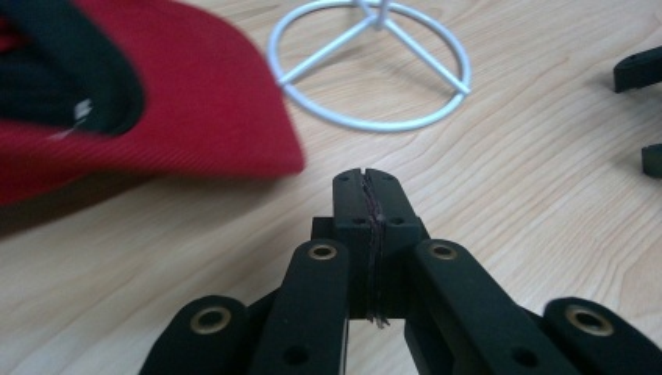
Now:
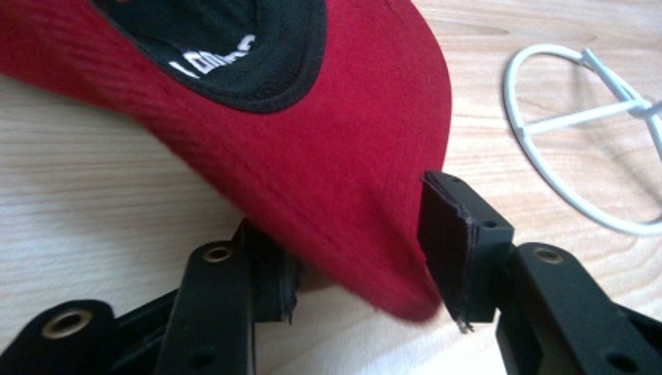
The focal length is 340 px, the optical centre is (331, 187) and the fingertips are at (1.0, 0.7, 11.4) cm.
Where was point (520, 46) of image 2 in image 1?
[290, 13]
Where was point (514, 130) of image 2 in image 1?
[279, 85]
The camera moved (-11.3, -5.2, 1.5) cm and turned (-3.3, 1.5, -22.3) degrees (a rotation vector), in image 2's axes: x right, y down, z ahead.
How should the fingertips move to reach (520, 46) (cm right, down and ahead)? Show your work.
Match in image 1: (290, 13)
Lens distortion: small
With the camera's turn undone = (290, 13) rotated by (3.3, -1.5, 22.3) degrees = (355, -17)
Shift in x = 355 - 520 = -165 px
Pixels from centre = 355 - 331 = 24 px
Depth = (focal length * move right - pixels from centre * move ahead) / shift = (340 * (-11.3) - 24 * 1.5) / (-165) = (-3842 - 36) / (-165) = -3878 / (-165) = 23.5 cm
Right of the camera ~ 13.2 cm
Down from the camera ~ -9.9 cm
From the fingertips = (right, down, depth) - fingertips = (13.2, -9.9, 23.5) - (1.0, 0.7, 11.4) = (12.2, -10.6, 12.1) cm
Would closing now pinch that exact spot? no
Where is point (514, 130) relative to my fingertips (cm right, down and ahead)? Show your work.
Match in image 1: (279, 85)
Lens distortion: small
With the camera's turn undone = (279, 85) rotated by (3.3, -1.5, 22.3) degrees = (316, 49)
Shift in x = 316 - 514 = -198 px
Pixels from centre = 316 - 331 = -15 px
Depth = (focal length * move right - pixels from centre * move ahead) / shift = (340 * (-11.3) - (-15) * 1.5) / (-198) = (-3842 - (-22.5)) / (-198) = -3819.5 / (-198) = 19.3 cm
Right of the camera = (x - centre x) * depth / focal length = (514 - 331) * 19.3 / 340 = 10.4 cm
Down from the camera = (y - centre y) * depth / focal length = (130 - 187) * 19.3 / 340 = -3.2 cm
From the fingertips = (right, down, depth) - fingertips = (10.4, -3.2, 19.3) - (1.0, 0.7, 11.4) = (9.4, -3.9, 7.9) cm
Would closing now pinch that exact spot? no
